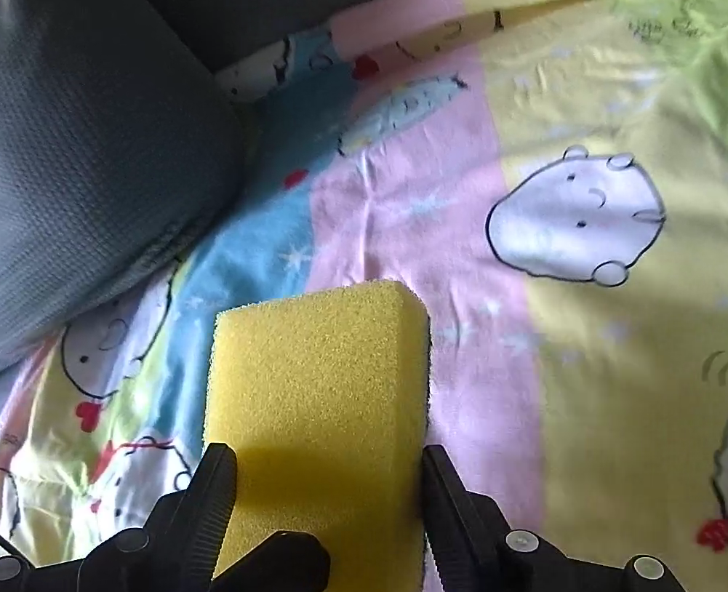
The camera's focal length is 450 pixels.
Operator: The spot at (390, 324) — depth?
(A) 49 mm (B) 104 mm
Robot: (B)
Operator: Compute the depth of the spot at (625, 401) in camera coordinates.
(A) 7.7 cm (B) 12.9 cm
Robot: (B)
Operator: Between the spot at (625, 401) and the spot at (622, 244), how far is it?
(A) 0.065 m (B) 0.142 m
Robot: (A)
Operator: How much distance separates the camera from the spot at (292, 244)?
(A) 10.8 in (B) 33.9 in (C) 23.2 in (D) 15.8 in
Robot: (A)
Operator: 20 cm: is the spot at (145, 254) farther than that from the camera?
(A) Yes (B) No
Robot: (A)
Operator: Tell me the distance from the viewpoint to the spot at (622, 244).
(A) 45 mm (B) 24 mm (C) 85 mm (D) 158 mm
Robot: (D)
